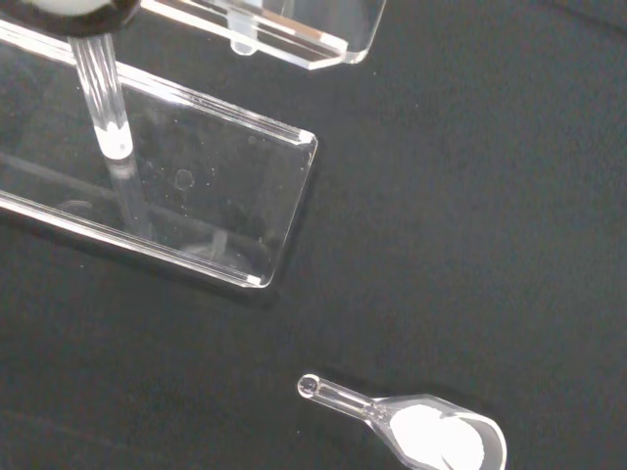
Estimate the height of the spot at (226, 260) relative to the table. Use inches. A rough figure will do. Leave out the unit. 0
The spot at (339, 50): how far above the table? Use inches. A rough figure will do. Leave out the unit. 7
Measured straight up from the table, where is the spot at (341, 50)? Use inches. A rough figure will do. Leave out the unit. 7
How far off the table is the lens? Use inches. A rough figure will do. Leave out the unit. 12
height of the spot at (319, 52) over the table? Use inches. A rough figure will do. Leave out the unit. 7
